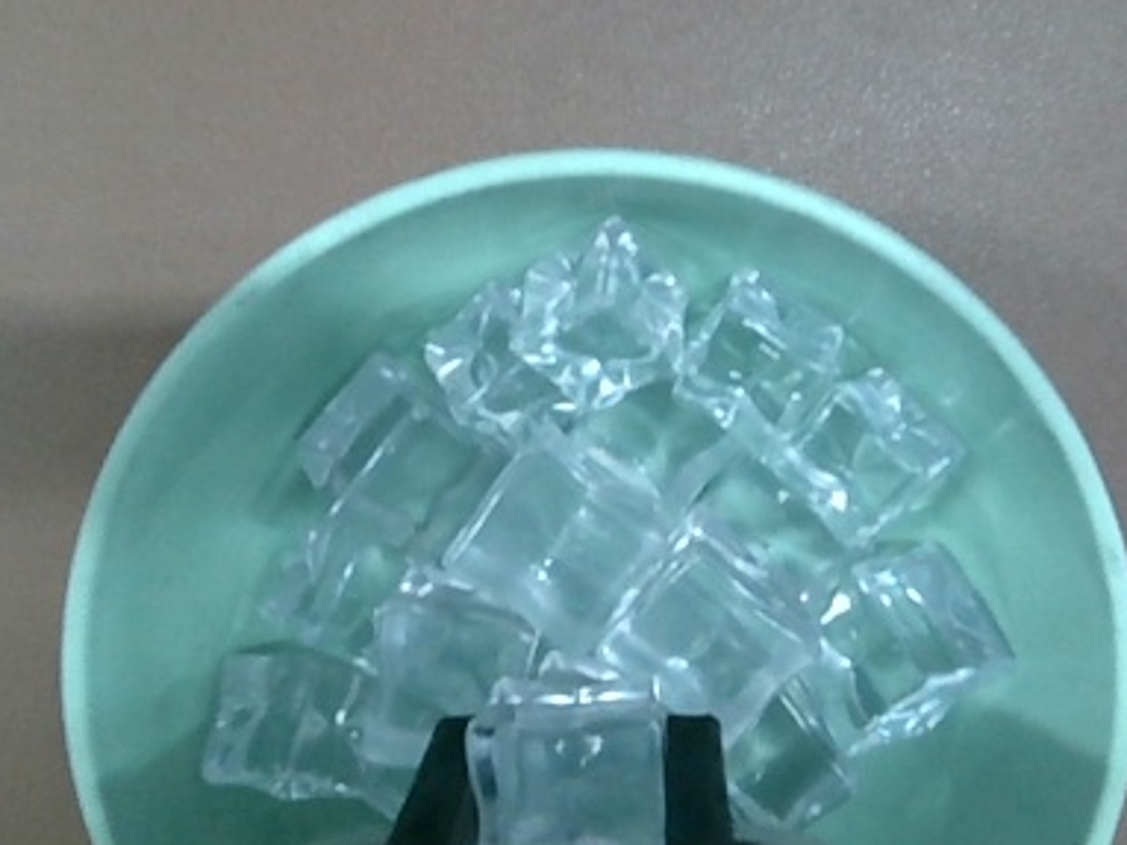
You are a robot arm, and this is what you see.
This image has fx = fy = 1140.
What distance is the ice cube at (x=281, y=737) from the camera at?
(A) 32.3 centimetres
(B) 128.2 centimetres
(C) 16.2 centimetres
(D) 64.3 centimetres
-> C
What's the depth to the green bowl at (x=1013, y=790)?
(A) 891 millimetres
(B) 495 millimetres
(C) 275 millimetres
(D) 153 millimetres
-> D
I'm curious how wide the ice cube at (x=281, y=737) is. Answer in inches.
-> 0.7 inches
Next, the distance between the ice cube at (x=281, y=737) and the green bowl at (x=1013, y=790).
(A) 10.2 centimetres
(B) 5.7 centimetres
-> A
